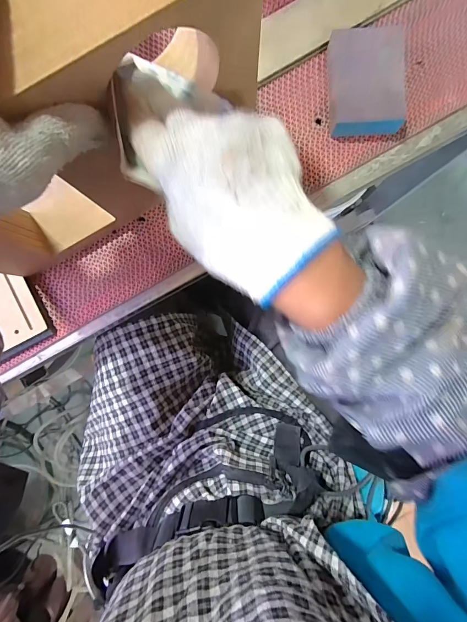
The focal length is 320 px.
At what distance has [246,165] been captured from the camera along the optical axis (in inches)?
6.87

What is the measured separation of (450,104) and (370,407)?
0.342m

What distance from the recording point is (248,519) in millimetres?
312

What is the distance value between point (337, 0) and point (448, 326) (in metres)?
0.377

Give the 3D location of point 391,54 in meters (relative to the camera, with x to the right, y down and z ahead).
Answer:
(0.155, -0.253, 0.318)

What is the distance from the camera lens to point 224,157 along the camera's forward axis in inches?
6.82

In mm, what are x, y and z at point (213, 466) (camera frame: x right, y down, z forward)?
(-24, 186, 385)

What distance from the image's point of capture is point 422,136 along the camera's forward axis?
34.7 cm

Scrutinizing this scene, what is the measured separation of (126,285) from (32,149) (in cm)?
19.9

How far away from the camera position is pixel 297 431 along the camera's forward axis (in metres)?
0.395

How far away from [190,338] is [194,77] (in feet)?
0.961

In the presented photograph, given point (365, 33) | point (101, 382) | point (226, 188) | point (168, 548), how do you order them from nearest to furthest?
point (226, 188) < point (168, 548) < point (365, 33) < point (101, 382)

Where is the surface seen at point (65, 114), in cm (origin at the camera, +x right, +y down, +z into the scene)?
(-9.2, -10.8, 17.7)

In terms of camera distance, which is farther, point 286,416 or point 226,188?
point 286,416

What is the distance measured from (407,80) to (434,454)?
372 millimetres

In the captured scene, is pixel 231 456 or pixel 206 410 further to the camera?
pixel 206 410

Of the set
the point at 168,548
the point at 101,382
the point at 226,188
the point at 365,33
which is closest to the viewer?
the point at 226,188

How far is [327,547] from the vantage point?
0.763 ft

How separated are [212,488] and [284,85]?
449 millimetres

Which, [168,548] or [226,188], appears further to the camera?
[168,548]

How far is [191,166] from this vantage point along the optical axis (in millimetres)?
172

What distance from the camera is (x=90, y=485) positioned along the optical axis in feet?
1.367

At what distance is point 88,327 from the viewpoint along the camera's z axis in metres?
0.359
